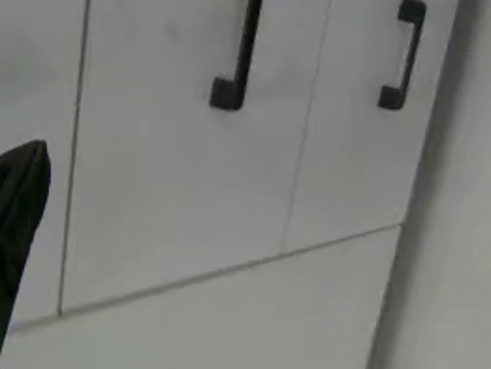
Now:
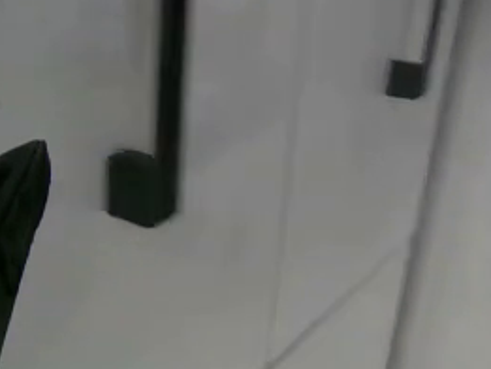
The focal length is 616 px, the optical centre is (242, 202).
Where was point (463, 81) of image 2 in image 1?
[454, 129]
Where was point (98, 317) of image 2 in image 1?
[197, 159]
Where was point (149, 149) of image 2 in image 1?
[233, 83]
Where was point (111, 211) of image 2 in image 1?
[212, 107]
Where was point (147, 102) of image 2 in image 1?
[235, 60]
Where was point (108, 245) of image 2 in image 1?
[207, 124]
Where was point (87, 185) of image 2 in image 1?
[204, 90]
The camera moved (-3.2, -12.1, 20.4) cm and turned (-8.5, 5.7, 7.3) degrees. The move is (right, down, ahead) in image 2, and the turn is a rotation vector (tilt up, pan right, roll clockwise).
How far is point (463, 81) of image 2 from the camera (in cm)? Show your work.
Same point in image 1: (454, 129)
Lens distortion: small
Corrected for the turn = (454, 129) rotated by (8.5, -5.7, -7.3) degrees = (376, 15)
Shift in x = 376 − 463 = -87 px
Pixels from centre = 376 − 242 = 134 px
Depth = (focal length × move right − pixels from centre × move ahead) ÷ shift = (616 × (-3.2) − 134 × 20.4) ÷ (-87) = (-1971.2 − 2733.6) ÷ (-87) = -4704.8 ÷ (-87) = 54.1 cm
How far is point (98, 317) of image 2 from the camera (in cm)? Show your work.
Same point in image 1: (197, 159)
Lens distortion: small
Corrected for the turn = (197, 159) rotated by (8.5, -5.7, -7.3) degrees = (122, 75)
Shift in y = 75 − 317 = -242 px
Pixels from centre = 75 − 202 = -127 px
Depth = (focal length × move down − pixels from centre × move ahead) ÷ shift = (616 × (-12.1) − (-127) × 20.4) ÷ (-242) = (-7453.6 − (-2590.8)) ÷ (-242) = -4862.8 ÷ (-242) = 20.1 cm
